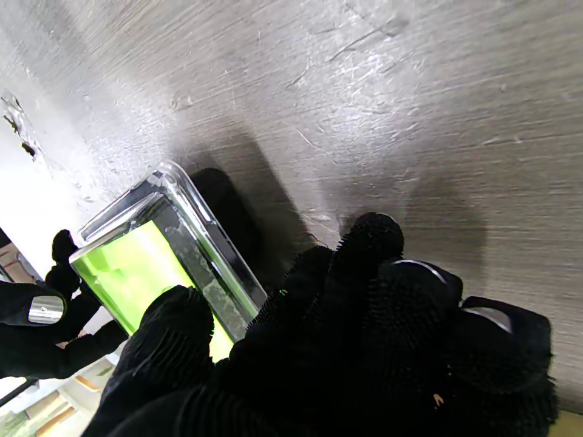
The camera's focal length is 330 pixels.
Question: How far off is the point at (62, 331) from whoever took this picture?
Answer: 20.7 cm

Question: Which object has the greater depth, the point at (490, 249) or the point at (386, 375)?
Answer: the point at (490, 249)

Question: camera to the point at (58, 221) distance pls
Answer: 40.1 cm

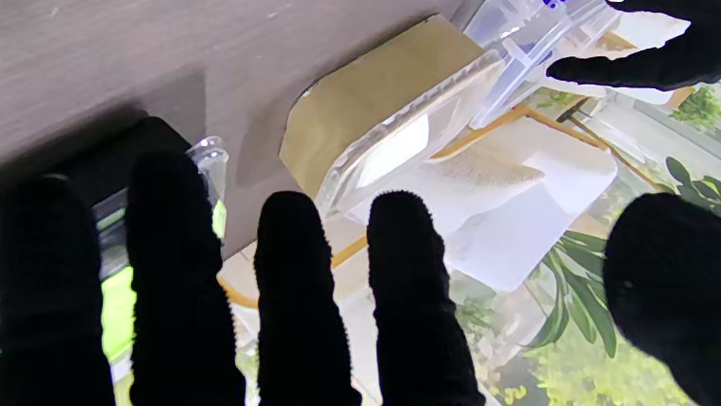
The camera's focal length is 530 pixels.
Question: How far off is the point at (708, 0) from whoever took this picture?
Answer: 39.3 cm

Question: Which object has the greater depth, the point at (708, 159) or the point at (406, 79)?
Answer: the point at (708, 159)

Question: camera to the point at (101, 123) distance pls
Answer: 21.1 cm

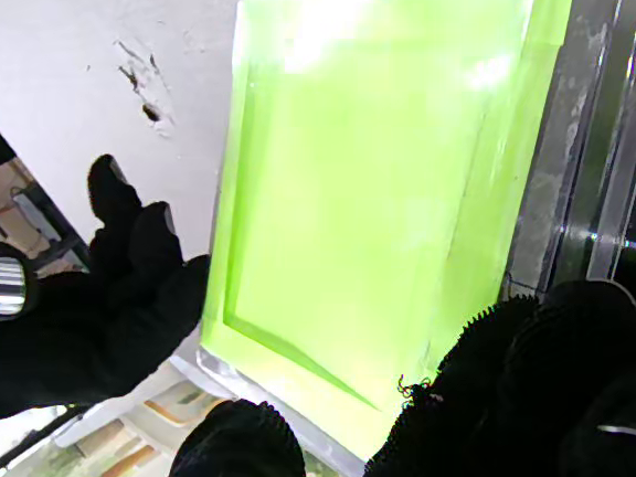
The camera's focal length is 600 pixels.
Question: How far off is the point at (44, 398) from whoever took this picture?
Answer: 21.2 cm

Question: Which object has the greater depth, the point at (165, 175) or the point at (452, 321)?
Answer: the point at (165, 175)

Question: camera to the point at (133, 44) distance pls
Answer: 40.9 cm

